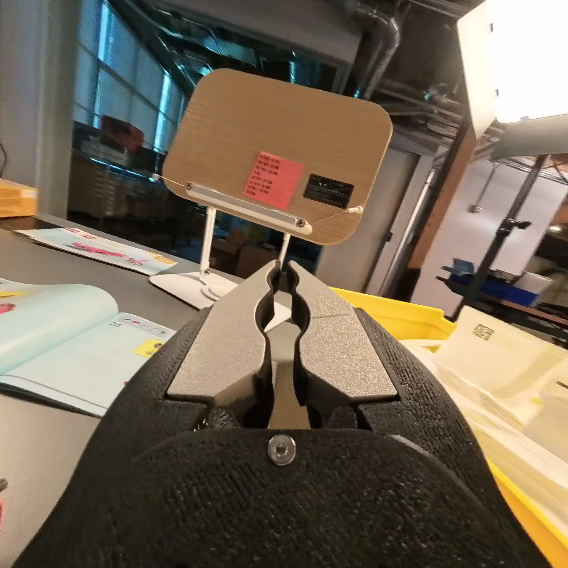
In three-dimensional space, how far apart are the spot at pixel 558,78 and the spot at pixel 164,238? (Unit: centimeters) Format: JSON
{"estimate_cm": 419}
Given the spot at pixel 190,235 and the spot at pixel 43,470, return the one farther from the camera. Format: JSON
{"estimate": "spot at pixel 190,235"}
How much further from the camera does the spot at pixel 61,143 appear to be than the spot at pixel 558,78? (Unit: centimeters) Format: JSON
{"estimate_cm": 227}
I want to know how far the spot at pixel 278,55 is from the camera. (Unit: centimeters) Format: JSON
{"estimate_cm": 299}
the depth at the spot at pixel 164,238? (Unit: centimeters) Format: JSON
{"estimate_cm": 384}
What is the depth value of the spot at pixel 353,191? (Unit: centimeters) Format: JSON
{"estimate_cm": 36}
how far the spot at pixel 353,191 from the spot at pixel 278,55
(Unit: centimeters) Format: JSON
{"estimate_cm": 380}
